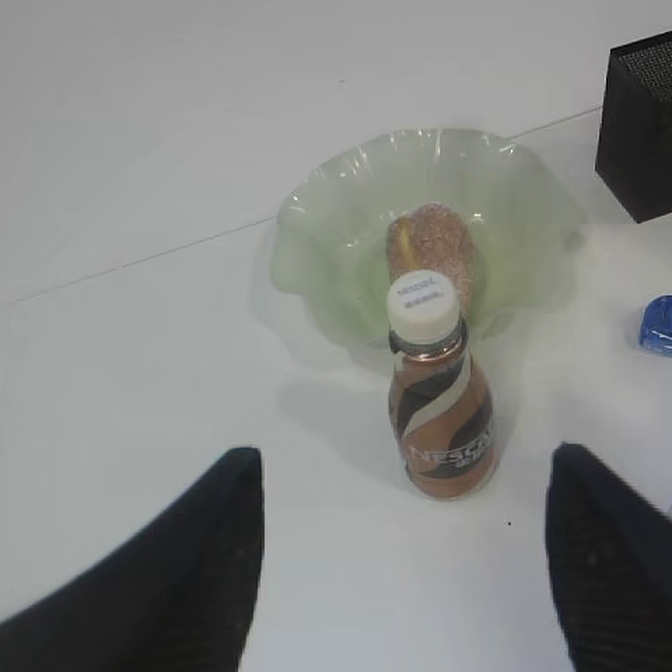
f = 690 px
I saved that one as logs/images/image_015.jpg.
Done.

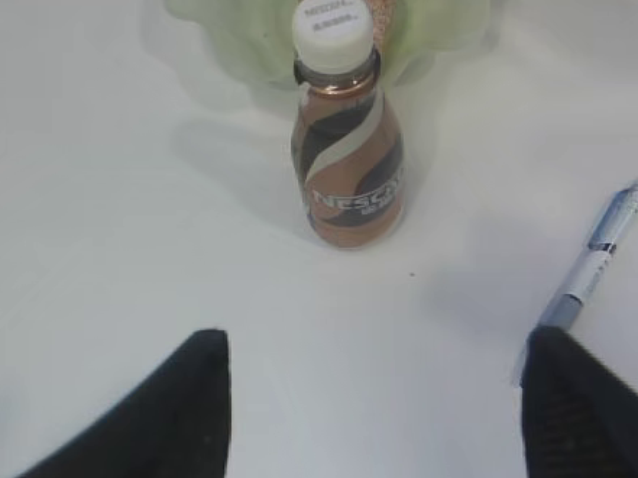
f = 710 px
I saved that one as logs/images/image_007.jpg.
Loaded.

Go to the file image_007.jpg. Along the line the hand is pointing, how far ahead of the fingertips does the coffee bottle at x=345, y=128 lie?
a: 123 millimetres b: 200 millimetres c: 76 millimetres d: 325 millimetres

b

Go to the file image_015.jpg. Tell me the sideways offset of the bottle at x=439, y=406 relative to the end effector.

right by 20 millimetres

